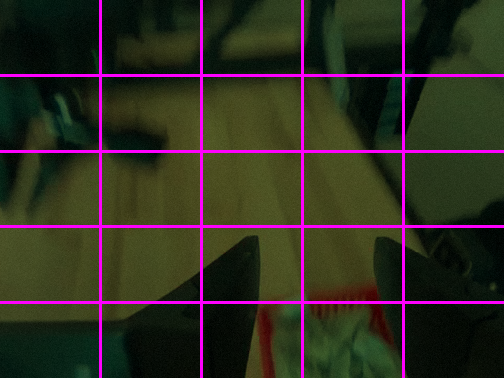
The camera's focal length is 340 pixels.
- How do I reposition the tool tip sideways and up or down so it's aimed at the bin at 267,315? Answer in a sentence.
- For a straight-on approach to the bin at 267,315, shift the end effector 2.8 centimetres left and 13.7 centimetres down.
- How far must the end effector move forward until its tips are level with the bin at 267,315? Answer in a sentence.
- In the gripper's forward direction, the gap from the tips to the bin at 267,315 measures 13.4 centimetres.
